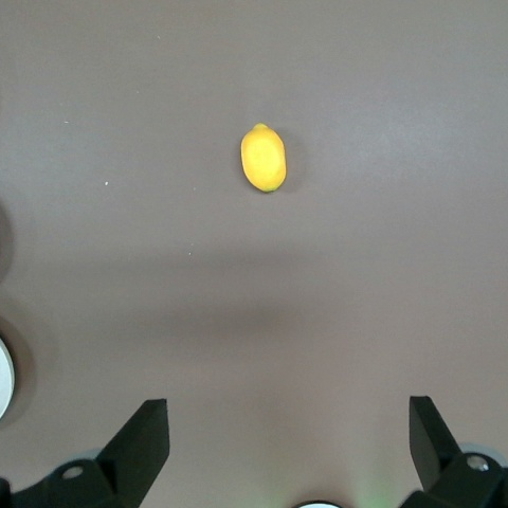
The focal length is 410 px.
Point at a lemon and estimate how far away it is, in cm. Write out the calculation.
Position in the image: (262, 148)
Edge pixels: (260, 123), (266, 191)
Span in pixels = √((266 − 260)² + (191 − 123)²) = 68 px
Real span ≈ 9.3 cm
Distance = focal length × real span / span in pixels = 410 × 9.3 / 68 = 56.1 cm
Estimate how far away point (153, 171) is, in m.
0.602
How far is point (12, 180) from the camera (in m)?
0.607
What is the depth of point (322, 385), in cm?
65.8
